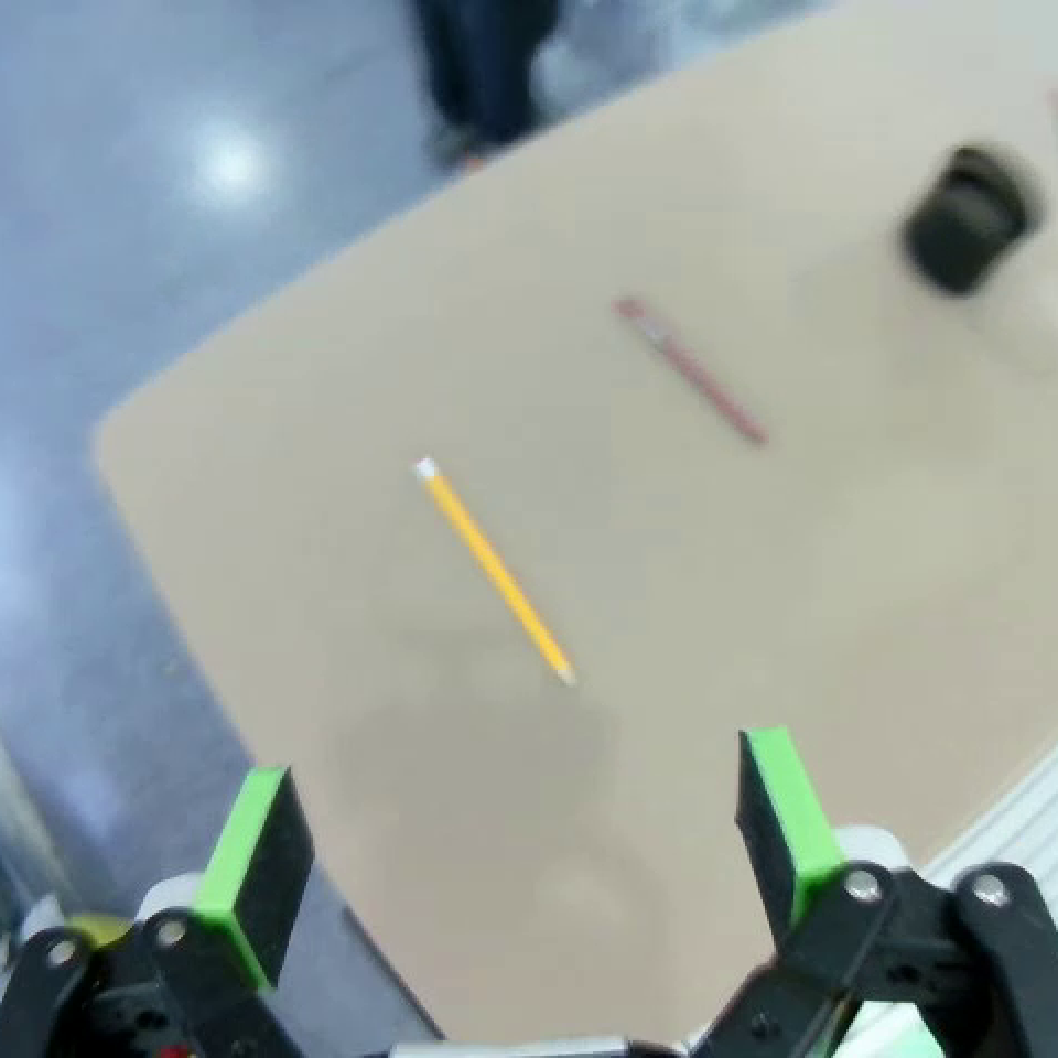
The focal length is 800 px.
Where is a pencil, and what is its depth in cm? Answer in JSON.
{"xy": [433, 479], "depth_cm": 52.9}
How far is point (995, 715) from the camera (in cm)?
48.9
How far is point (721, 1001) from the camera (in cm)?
46.8
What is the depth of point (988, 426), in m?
0.52
